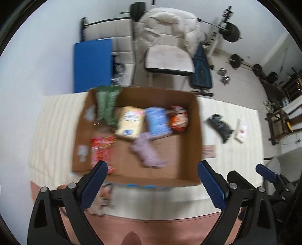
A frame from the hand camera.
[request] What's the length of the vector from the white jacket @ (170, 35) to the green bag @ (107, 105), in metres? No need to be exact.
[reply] roughly 1.06 metres
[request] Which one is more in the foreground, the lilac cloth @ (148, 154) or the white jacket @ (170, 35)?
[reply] Closer: the lilac cloth
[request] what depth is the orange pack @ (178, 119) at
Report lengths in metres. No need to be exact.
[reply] Roughly 0.35 metres.
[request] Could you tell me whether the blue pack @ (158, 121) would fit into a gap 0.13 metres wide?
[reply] yes
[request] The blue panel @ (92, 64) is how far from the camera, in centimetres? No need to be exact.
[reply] I'd say 64 centimetres.
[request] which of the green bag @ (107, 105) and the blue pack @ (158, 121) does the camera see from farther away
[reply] Looks like the blue pack.
